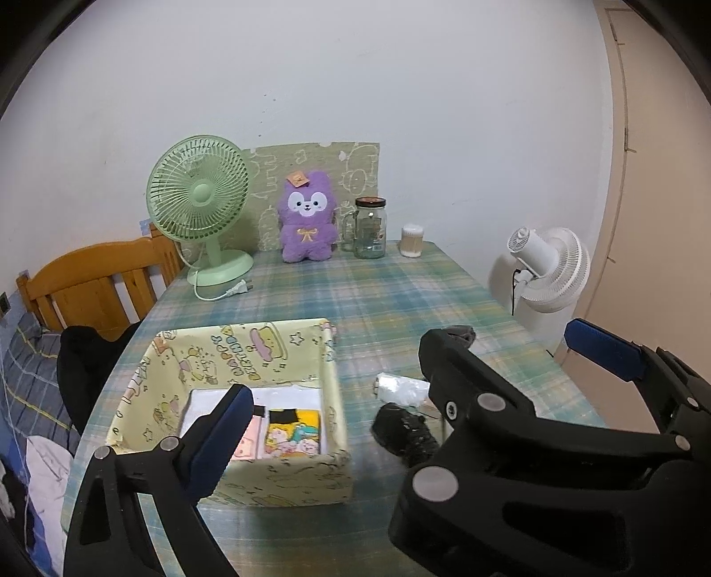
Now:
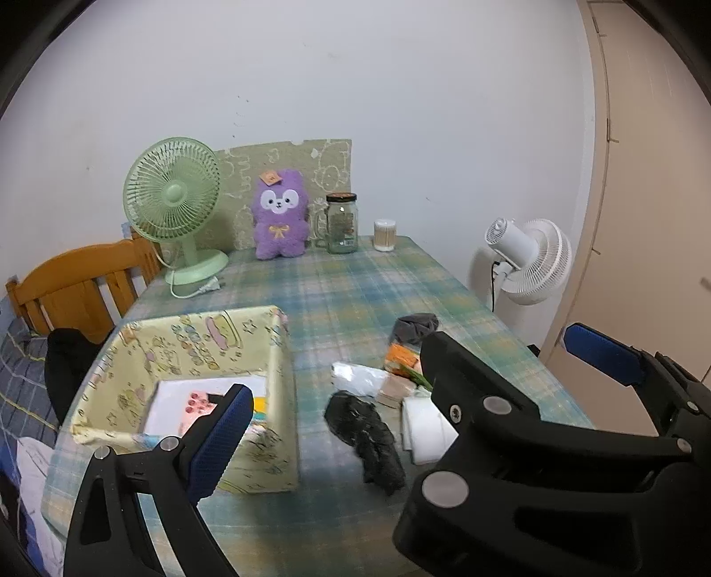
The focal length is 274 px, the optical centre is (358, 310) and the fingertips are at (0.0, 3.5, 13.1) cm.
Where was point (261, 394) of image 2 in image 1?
[310, 407]
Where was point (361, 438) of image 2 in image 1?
[413, 450]
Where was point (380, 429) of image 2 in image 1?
[430, 441]
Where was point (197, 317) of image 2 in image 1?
[240, 328]
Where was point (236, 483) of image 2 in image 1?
[289, 498]
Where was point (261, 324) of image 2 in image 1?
[309, 336]
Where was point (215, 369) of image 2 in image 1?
[255, 380]
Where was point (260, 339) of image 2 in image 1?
[306, 351]
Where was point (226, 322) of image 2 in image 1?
[272, 334]
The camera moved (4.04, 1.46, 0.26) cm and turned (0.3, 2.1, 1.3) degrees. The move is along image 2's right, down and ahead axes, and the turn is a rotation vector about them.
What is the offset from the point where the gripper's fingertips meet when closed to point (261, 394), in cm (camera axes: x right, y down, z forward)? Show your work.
Match in image 1: (310, 407)
Lens distortion: too large to triangulate
Depth ≈ 27.7 cm
Right of the camera ≈ -10.6 cm
Down from the camera ≈ 9.2 cm
Offset = (right, down, depth) - fingertips = (-10.6, 9.2, 27.7) - (0.0, 3.5, 13.1) = (-10.6, 5.7, 14.6) cm
Would closing now pinch that exact spot? no
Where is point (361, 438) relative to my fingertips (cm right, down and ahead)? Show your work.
Match in image 1: (413, 450)
Lens distortion: too large to triangulate
Depth ≈ 20.8 cm
Right of the camera ≈ 0.2 cm
Down from the camera ≈ 10.5 cm
Offset = (right, down, depth) - fingertips = (0.2, 10.5, 20.8) - (0.0, 3.5, 13.1) = (0.2, 7.0, 7.7) cm
Would closing now pinch that exact spot? no
